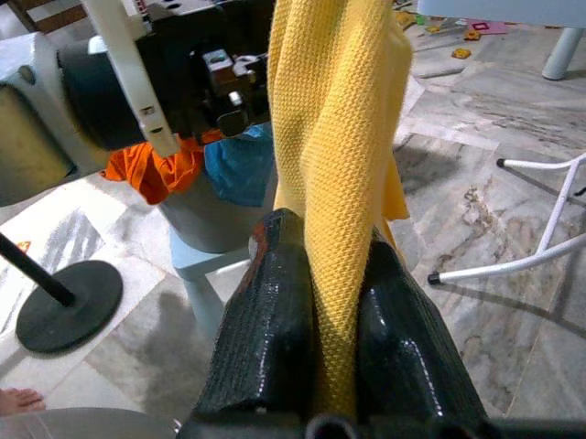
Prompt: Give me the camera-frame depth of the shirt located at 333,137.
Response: It's 0.069 meters away.

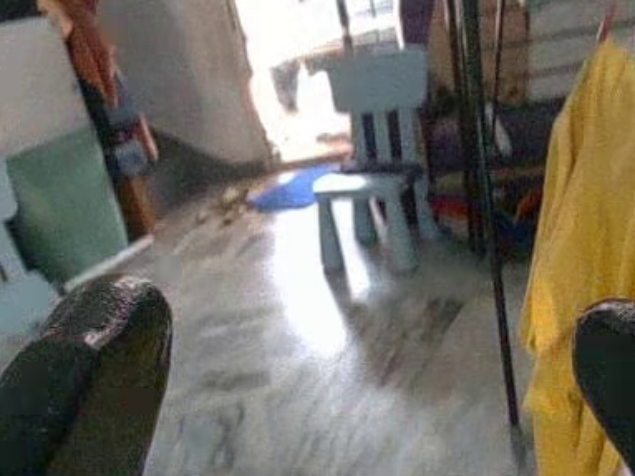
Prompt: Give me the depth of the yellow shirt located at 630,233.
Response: It's 0.618 meters away.

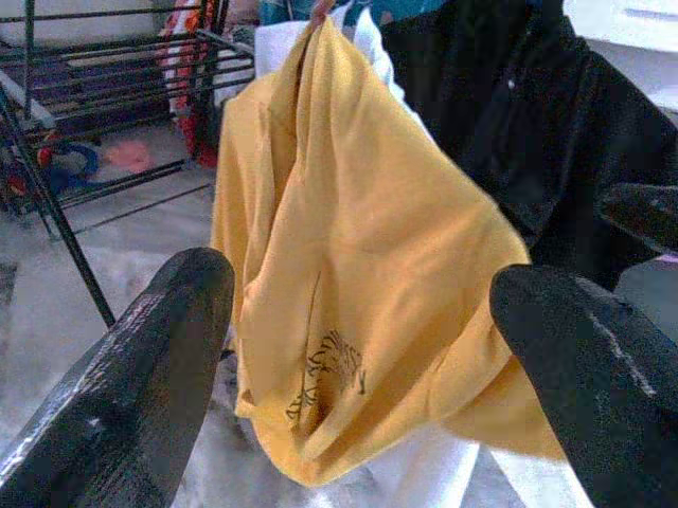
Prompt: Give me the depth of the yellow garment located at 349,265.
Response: It's 0.315 meters away.

